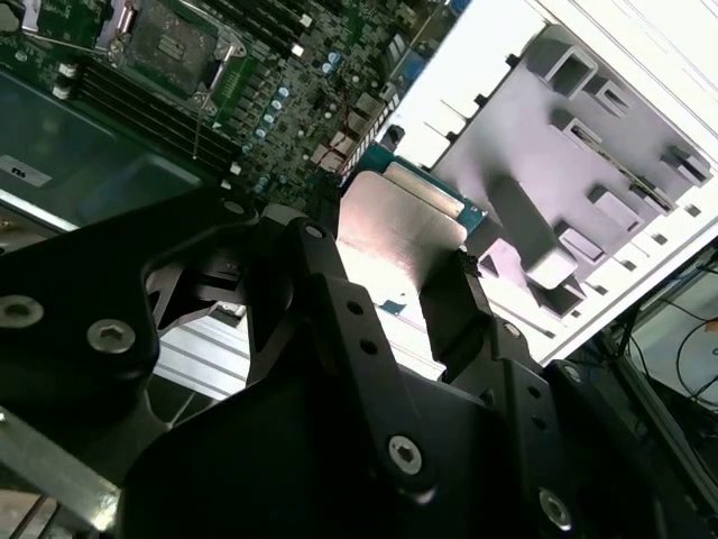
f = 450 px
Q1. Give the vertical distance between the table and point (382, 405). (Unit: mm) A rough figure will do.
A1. Its height is 361 millimetres.

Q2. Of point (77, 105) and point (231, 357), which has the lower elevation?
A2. It's point (231, 357).

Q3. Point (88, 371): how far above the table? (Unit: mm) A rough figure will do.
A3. Its height is 365 millimetres.

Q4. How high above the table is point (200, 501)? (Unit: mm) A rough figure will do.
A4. It's 377 millimetres up.

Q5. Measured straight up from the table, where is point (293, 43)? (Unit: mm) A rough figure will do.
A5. It's 26 millimetres up.

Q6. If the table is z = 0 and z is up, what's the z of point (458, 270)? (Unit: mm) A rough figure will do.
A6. It's 287 millimetres up.

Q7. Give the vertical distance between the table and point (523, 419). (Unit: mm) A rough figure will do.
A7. It's 353 millimetres up.

